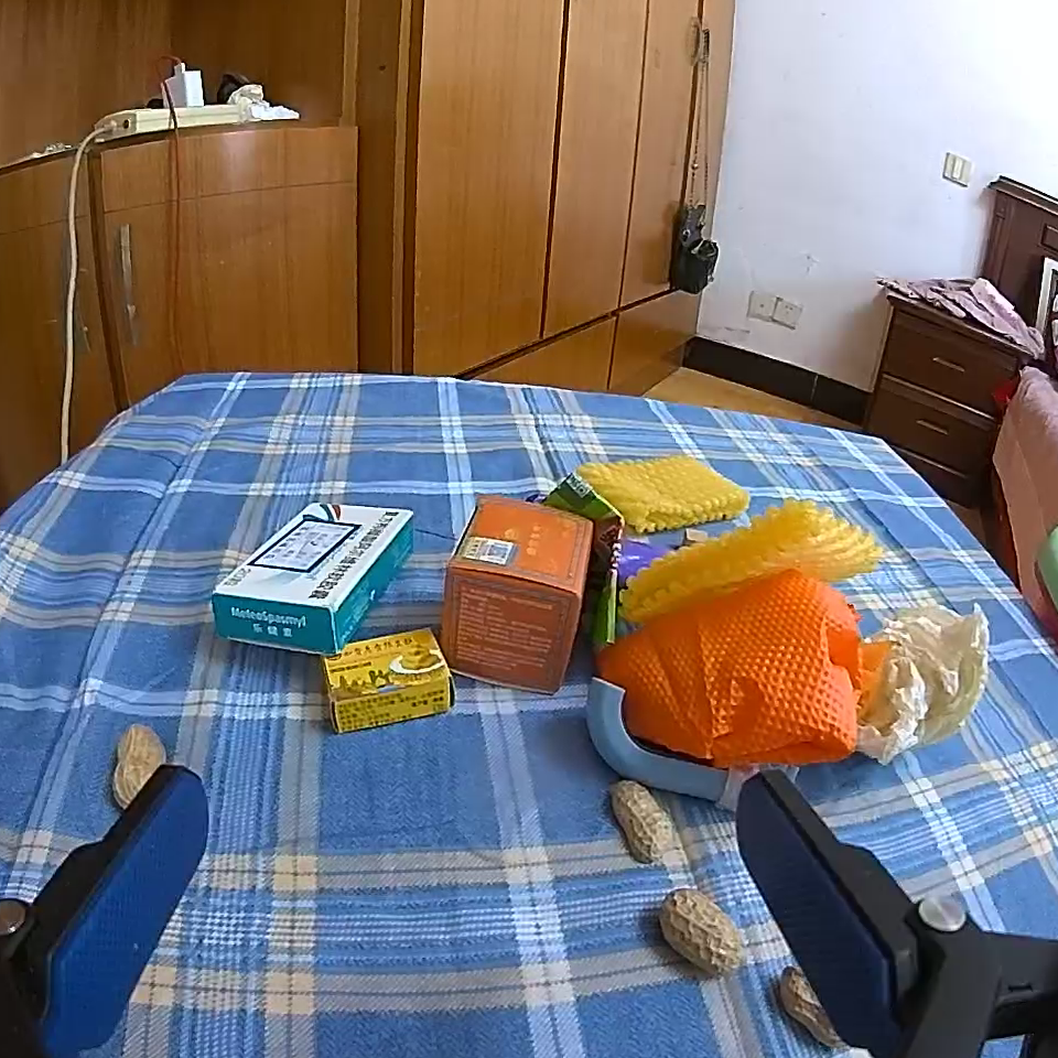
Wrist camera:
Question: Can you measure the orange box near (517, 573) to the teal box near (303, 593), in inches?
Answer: roughly 2.9 inches

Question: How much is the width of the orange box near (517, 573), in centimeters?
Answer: roughly 4.4 centimeters

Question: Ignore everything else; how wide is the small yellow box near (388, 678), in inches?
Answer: roughly 1.6 inches

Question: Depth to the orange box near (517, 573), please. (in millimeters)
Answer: roughly 213 millimeters

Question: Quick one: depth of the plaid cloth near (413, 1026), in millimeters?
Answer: roughly 143 millimeters

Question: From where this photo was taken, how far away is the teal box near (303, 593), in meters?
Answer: roughly 0.225 meters

